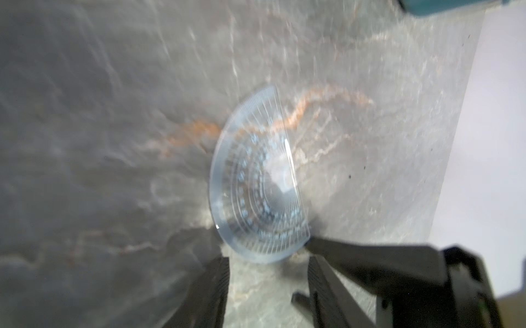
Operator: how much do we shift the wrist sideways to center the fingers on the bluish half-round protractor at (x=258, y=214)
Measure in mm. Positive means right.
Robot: -3
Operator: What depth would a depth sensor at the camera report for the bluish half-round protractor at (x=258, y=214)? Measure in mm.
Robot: 107
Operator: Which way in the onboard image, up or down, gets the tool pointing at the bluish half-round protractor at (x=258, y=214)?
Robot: up
